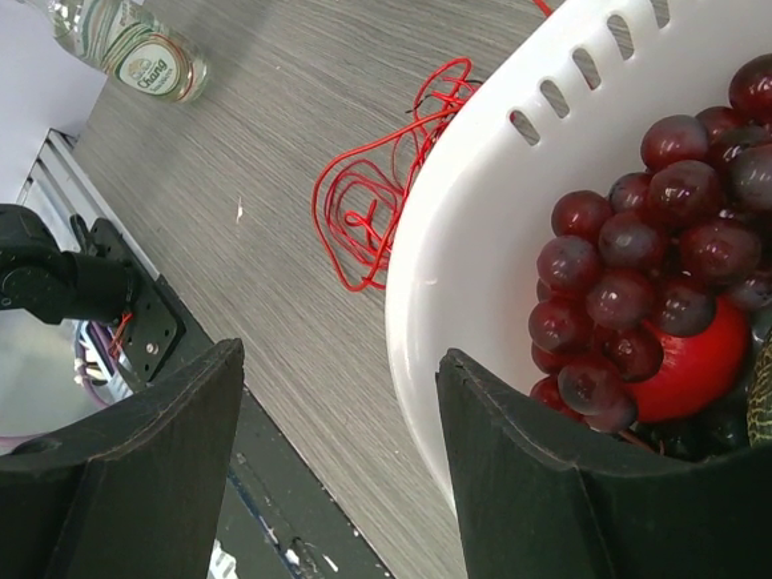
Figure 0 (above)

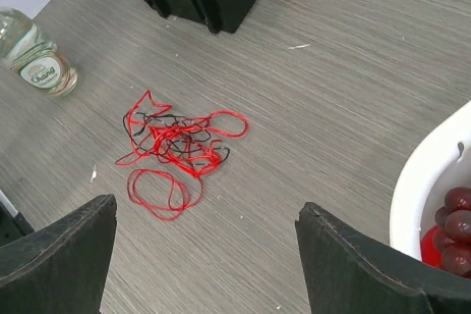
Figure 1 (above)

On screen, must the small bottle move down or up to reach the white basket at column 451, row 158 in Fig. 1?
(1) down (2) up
(1) down
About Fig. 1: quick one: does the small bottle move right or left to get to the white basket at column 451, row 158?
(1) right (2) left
(1) right
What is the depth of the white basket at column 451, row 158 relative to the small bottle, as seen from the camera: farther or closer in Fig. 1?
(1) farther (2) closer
(2) closer
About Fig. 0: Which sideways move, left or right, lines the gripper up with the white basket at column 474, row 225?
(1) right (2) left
(1) right
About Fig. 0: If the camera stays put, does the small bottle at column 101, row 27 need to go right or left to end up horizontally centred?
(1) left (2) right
(2) right
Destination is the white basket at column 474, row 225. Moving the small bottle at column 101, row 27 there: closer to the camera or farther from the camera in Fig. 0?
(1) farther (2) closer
(2) closer
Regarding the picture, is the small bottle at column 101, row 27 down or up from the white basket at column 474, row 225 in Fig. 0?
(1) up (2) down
(1) up
